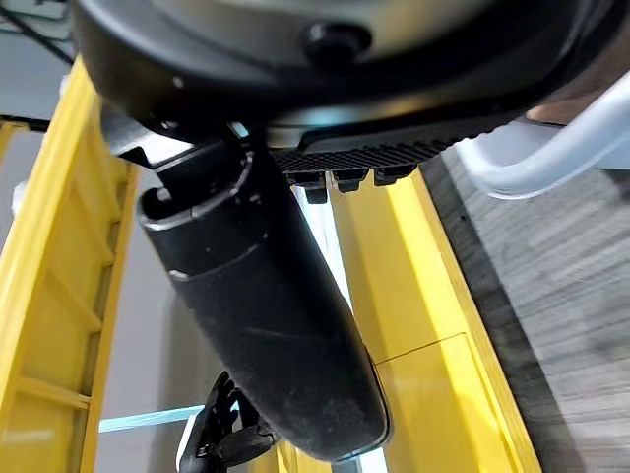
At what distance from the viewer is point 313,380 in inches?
3.08

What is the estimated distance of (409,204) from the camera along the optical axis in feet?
2.589

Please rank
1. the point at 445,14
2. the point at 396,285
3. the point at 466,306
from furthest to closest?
the point at 396,285 → the point at 466,306 → the point at 445,14

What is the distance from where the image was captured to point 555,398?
24.20 inches

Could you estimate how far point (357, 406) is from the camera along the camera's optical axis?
0.283 ft

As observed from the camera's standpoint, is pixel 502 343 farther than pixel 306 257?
Yes

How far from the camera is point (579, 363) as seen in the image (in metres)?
0.579

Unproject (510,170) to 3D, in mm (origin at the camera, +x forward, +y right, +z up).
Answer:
(262, 174, 67)

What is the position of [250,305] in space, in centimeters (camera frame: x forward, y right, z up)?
(6.5, -1.4, -1.3)

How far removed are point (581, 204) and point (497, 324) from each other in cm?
32.5

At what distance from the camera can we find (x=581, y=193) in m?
0.573

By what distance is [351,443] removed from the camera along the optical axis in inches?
3.62

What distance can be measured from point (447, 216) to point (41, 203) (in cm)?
91.6

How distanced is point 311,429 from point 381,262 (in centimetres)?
83.3

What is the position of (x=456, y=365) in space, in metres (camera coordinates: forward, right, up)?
(0.636, 0.306, -0.253)

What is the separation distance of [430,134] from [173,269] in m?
0.061

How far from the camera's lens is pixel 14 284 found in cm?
39.0

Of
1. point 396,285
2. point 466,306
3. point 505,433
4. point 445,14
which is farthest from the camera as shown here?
point 396,285

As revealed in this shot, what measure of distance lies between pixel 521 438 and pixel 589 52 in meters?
0.685

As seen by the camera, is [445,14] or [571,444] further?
[571,444]

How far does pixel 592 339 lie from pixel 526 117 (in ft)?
1.664

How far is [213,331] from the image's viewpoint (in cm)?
6.7

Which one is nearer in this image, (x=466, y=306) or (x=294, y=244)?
(x=294, y=244)
